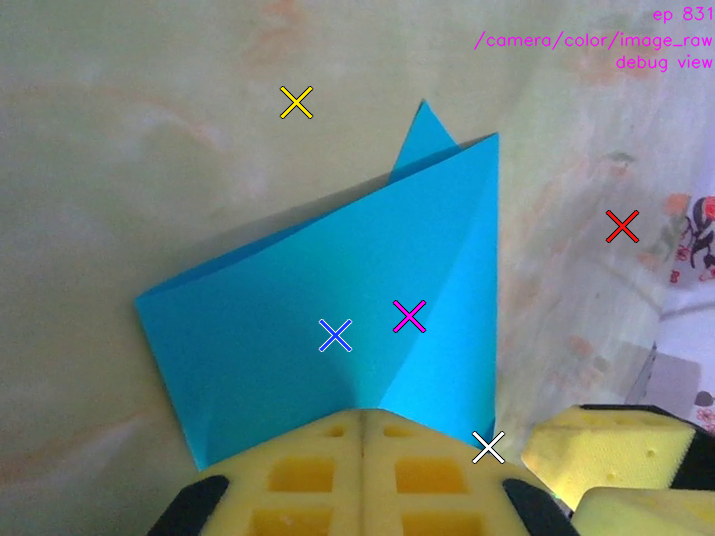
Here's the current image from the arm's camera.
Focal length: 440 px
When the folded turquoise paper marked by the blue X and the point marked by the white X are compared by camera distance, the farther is the point marked by the white X.
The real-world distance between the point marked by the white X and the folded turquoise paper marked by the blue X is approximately 11.1 centimetres.
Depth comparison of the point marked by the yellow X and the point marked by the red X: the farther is the point marked by the red X.
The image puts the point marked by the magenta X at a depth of 10.1 centimetres.
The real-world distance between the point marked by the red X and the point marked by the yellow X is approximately 25.1 centimetres.
